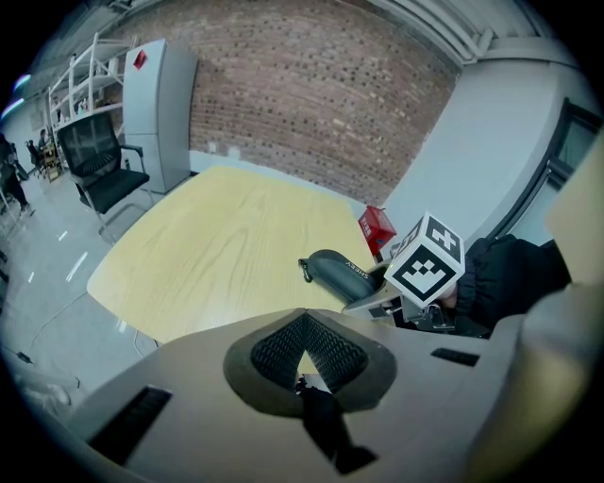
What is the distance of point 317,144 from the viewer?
1.32 m

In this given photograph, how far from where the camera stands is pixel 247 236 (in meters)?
0.29

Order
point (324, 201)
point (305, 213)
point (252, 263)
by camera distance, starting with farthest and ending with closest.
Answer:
point (324, 201) > point (305, 213) > point (252, 263)

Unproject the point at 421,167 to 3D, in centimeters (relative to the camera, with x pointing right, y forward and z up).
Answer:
(126.5, 119.5, 78.5)

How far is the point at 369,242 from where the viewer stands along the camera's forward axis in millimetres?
1151

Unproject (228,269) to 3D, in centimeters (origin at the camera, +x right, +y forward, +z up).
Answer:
(-13.1, 22.7, -5.1)

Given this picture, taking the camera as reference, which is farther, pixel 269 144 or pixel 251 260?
pixel 269 144

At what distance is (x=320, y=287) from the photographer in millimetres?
261

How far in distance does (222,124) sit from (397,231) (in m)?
2.24

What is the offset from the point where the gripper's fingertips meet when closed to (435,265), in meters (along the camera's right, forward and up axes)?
(0.129, 0.007, 0.026)

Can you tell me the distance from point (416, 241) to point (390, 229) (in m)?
1.10

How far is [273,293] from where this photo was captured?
0.22 meters

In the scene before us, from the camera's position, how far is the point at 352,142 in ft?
4.19

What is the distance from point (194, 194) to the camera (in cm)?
32.3

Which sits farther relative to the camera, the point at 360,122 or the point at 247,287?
the point at 360,122

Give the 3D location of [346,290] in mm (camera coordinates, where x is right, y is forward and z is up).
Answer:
(72, 231, -87)

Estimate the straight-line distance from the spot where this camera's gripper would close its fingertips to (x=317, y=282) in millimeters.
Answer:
161

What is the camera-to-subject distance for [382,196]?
1.68 m

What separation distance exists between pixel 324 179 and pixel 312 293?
5.192 ft

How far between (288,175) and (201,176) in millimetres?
1311

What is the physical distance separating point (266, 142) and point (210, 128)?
2.205 feet

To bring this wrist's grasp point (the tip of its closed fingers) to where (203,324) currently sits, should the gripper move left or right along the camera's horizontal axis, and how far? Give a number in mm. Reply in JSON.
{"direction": "left", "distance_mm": 148}

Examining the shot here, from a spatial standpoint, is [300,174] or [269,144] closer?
[269,144]

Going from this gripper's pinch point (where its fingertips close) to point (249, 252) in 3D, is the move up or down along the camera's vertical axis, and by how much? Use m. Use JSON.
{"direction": "up", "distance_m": 0.029}

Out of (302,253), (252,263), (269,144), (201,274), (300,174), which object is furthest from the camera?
(300,174)

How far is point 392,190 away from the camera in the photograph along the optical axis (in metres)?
1.60

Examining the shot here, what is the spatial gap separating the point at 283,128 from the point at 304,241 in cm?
144.1
